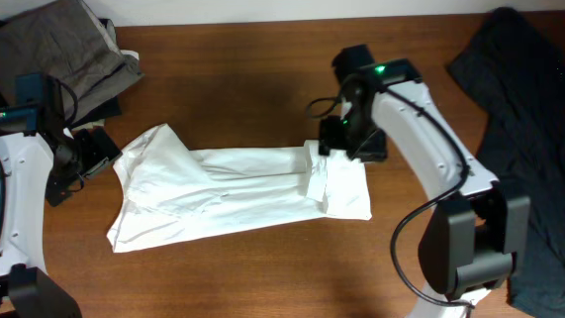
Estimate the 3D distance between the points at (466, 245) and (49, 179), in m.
0.591
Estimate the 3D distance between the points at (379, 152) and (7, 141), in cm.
55.0
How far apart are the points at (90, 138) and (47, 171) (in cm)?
19.0
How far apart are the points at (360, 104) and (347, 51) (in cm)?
10.7
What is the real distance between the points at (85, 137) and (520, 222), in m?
0.611
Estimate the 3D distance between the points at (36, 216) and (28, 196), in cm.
2.3
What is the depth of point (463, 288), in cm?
49.3
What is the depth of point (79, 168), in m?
0.695
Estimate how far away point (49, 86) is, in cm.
64.3
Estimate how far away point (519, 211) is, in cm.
46.2
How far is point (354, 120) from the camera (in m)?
0.696
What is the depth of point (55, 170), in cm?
65.9
